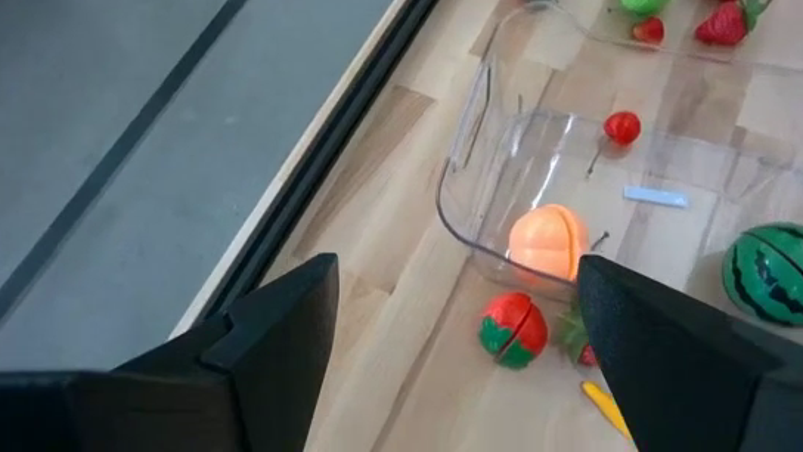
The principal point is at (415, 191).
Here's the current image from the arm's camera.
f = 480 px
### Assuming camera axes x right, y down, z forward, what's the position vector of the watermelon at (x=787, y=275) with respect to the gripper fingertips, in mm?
(200, 28, 157)

